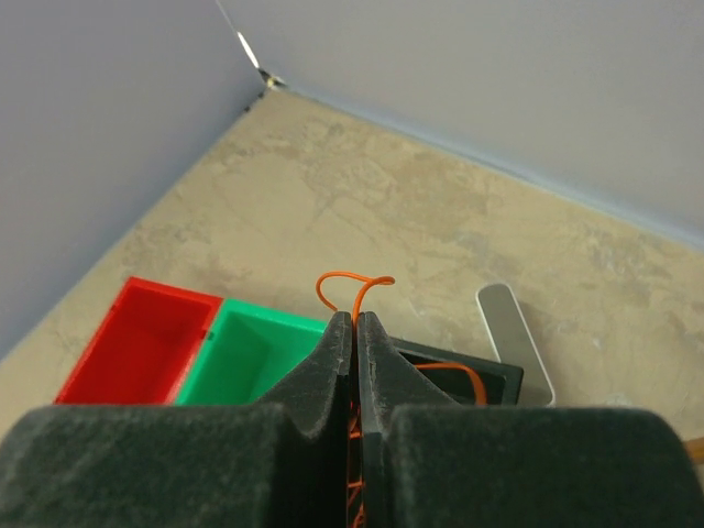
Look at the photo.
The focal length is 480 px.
What is the distance between the camera and the point at <273, 303>? I need it in inches. Return JSON.
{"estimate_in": 19.0}
What is the distance between the camera and the point at <155, 191>? I need it in inches. Return JSON.
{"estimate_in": 26.2}
What is the distance between the camera and the point at <373, 180>? I need it in inches. Return JSON.
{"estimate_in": 20.5}
